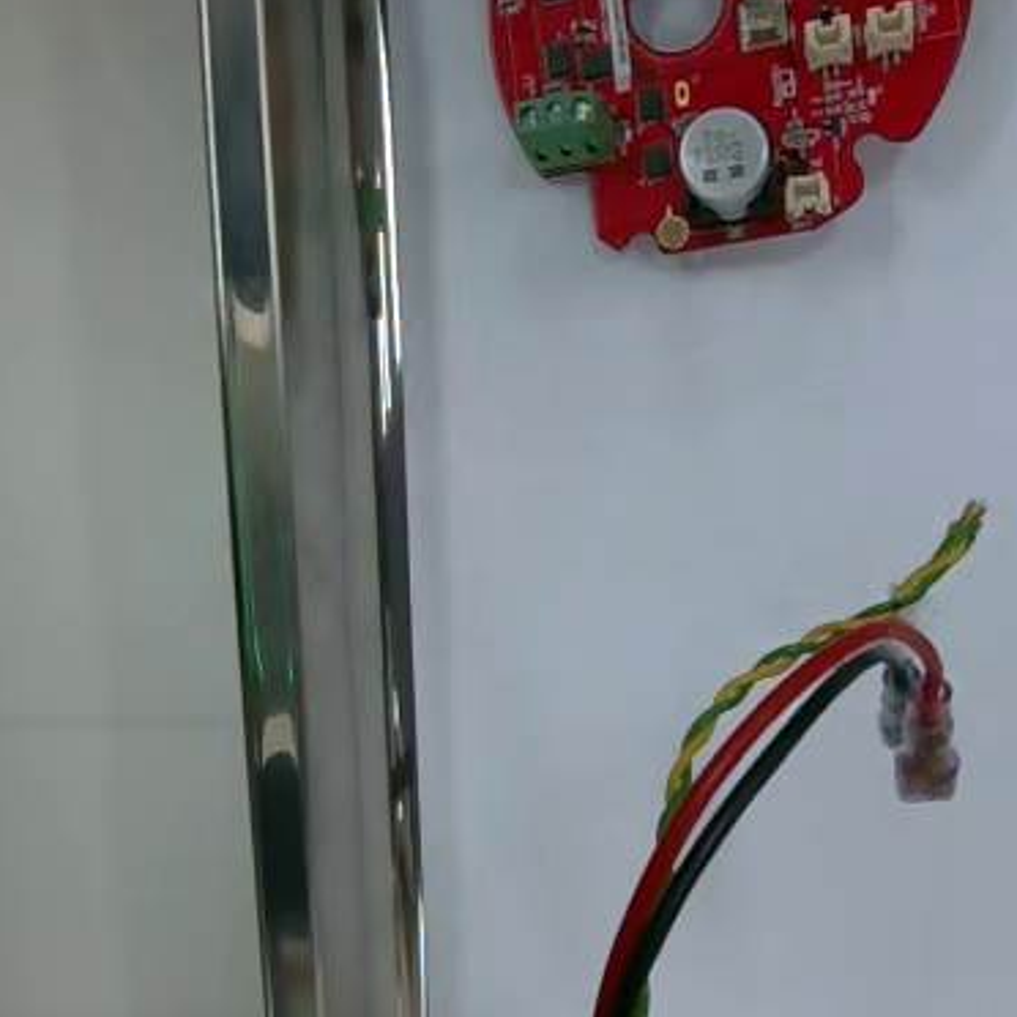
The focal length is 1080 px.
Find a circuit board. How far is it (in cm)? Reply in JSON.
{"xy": [736, 1], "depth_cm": 19.9}
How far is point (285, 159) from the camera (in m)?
0.20
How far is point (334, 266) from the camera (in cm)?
21.1
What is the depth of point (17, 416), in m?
0.23
